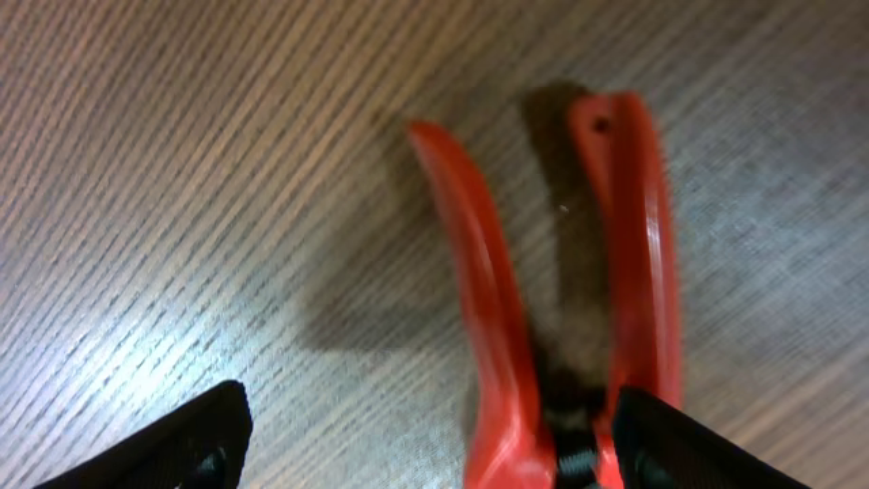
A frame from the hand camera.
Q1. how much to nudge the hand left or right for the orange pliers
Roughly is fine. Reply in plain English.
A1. Approximately 19 millimetres right.

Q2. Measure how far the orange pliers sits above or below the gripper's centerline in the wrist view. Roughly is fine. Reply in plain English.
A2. Around 15 millimetres down, I think.

